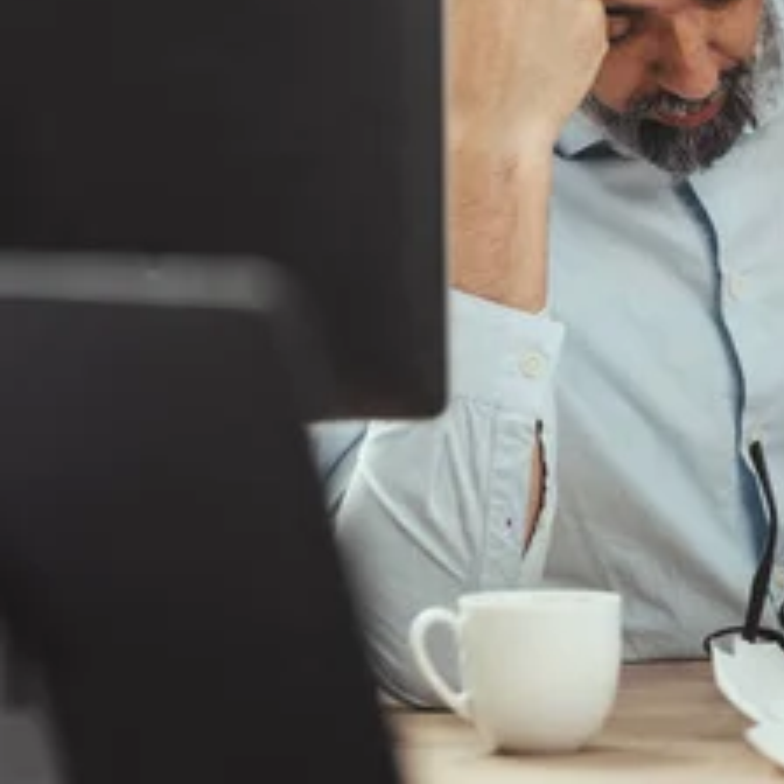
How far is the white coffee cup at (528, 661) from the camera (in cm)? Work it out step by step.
Endpoints: (410, 649), (622, 649)
Real span: about 11.5 cm
Span in the image = 622 - 410 = 212 px
Focal length: about 5120 px
Distance = focal length * real span / span in the image = 5120 * 11.5 / 212 = 277.7 cm
